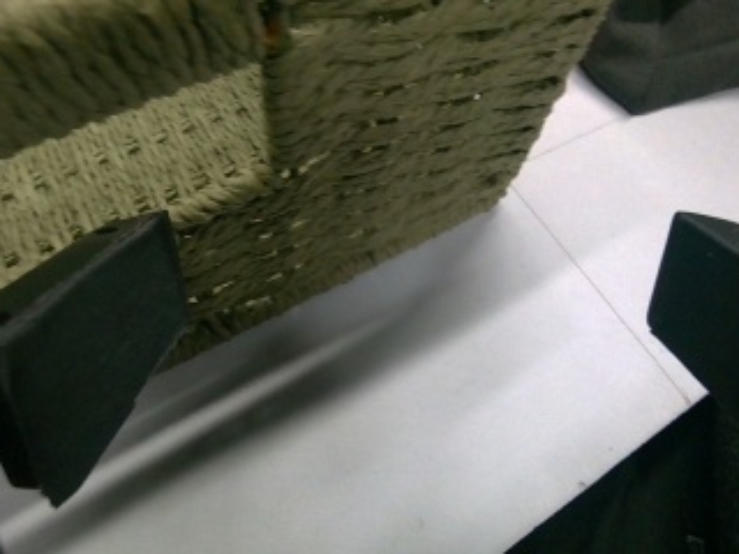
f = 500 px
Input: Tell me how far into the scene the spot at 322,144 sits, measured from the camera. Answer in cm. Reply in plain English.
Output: 10.8 centimeters or so.
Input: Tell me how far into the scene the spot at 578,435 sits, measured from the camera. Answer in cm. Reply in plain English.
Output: 15.5 centimeters or so.
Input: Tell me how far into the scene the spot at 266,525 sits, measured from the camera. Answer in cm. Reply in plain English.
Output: 13.5 centimeters or so.
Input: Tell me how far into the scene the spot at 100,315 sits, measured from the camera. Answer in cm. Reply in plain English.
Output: 7.0 centimeters or so.
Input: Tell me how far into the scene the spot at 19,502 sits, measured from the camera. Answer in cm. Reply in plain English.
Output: 13.2 centimeters or so.
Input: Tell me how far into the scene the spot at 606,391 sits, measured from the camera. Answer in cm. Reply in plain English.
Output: 16.3 centimeters or so.
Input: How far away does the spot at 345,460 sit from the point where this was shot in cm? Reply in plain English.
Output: About 14.5 centimeters from the camera.
